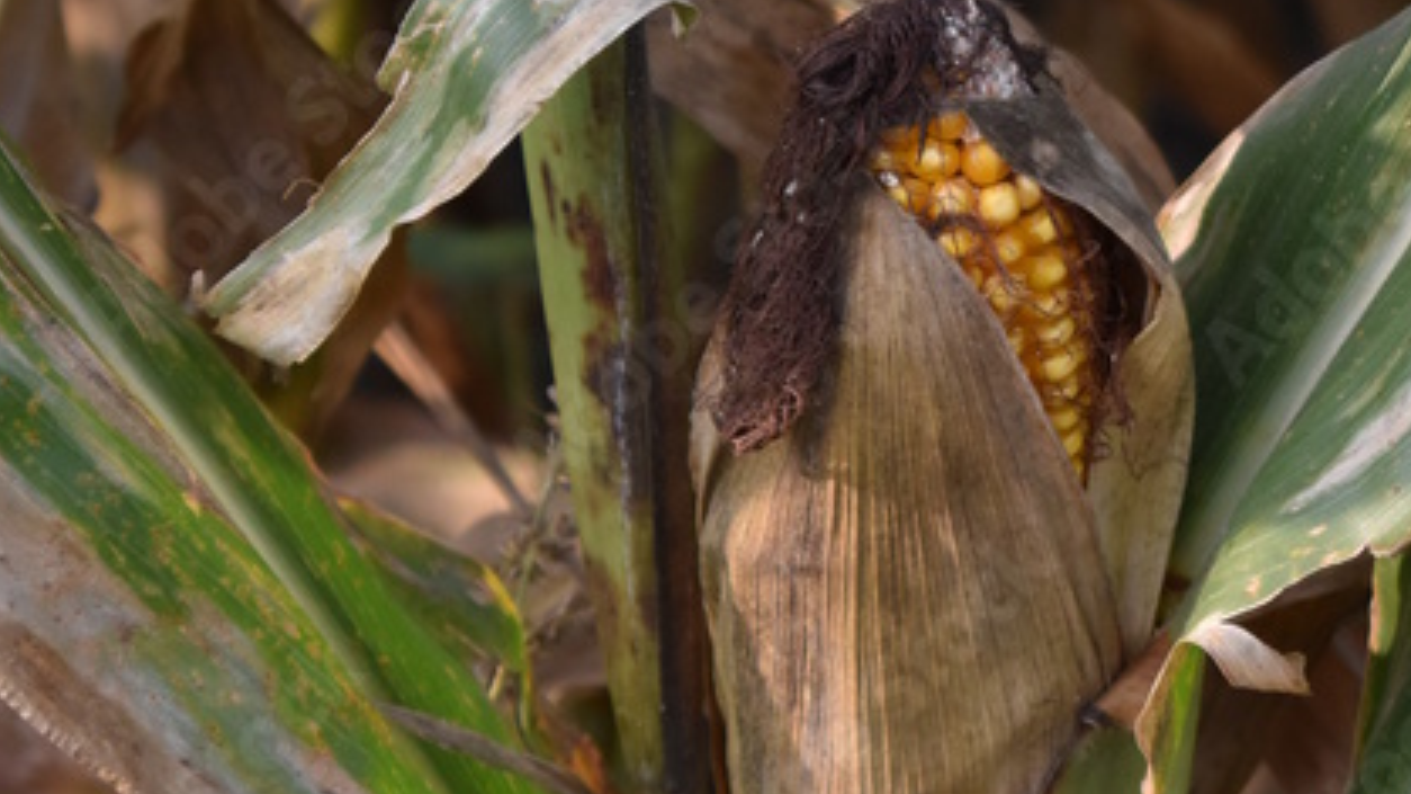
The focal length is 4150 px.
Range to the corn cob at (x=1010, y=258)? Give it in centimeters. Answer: 65.8 centimeters.
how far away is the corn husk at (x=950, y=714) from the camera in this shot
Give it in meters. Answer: 0.663 meters.
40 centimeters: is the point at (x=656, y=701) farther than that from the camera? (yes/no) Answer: Yes.
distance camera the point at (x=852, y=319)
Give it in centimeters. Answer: 63.9 centimeters.
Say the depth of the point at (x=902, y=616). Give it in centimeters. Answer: 65.8 centimeters.
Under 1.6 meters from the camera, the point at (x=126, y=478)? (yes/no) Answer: Yes.
